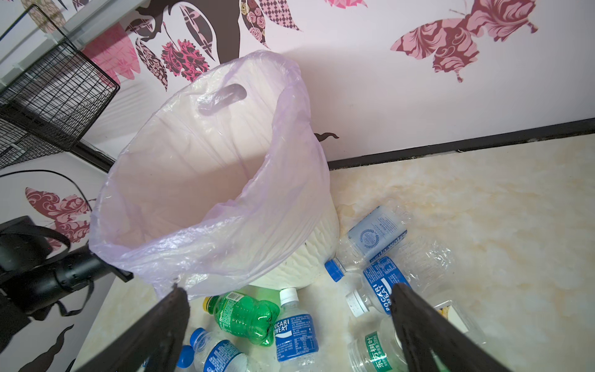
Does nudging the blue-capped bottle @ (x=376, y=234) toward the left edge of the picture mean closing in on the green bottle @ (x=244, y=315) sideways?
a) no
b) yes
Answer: b) yes
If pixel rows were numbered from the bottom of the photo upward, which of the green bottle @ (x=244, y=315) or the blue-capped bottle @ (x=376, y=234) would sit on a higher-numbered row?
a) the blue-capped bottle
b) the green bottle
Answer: a) the blue-capped bottle
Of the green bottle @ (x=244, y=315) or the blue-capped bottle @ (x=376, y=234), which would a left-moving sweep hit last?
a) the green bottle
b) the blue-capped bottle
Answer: a) the green bottle
